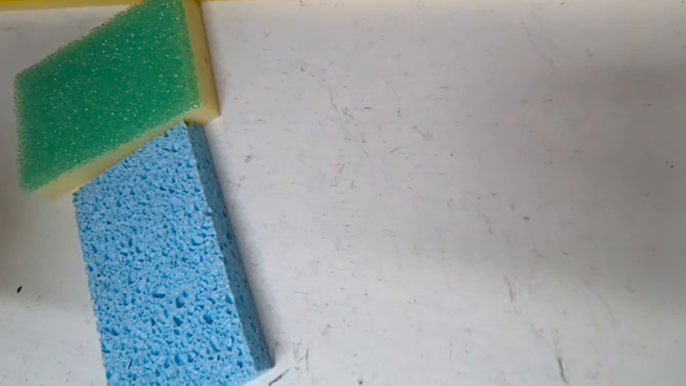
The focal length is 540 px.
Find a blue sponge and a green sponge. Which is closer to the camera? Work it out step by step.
Blue sponge: pixel (183, 343), depth ~ 23.9 cm
Green sponge: pixel (125, 83), depth ~ 27.8 cm
Comparison: 23.9 < 27.8
Closer: blue sponge
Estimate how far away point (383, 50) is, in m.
0.26
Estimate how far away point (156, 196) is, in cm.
26.2
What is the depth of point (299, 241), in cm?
24.7
